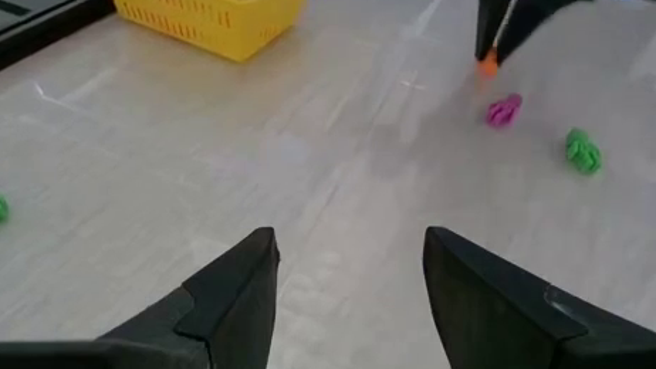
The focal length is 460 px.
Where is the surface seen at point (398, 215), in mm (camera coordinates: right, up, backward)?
(41, -18, -277)

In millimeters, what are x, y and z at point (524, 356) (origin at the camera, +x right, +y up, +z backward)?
(28, -24, -67)

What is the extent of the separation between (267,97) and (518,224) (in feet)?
0.631

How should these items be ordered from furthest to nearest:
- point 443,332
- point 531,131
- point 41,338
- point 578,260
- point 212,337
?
point 531,131
point 578,260
point 41,338
point 443,332
point 212,337

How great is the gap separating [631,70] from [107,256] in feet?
1.553

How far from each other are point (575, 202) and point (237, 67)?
26.1cm

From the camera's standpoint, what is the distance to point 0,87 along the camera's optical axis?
31.3 centimetres

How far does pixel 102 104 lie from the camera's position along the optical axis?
313mm

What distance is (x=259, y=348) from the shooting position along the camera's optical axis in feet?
0.285

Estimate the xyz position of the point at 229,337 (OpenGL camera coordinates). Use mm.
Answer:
(-15, -23, -68)

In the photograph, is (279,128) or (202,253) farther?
(279,128)

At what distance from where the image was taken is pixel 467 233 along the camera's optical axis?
27.4cm

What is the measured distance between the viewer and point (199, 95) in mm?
332

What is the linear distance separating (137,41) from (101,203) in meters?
0.176

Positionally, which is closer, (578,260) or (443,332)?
(443,332)

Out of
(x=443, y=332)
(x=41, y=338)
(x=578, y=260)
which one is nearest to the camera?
(x=443, y=332)

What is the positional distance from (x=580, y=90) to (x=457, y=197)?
19.6 centimetres

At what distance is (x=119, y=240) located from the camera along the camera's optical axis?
241 mm

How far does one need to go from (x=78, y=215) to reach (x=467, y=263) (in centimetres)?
23.1

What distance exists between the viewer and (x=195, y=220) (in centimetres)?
25.6

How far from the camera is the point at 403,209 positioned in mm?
280

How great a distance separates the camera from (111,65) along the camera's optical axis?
0.345 m
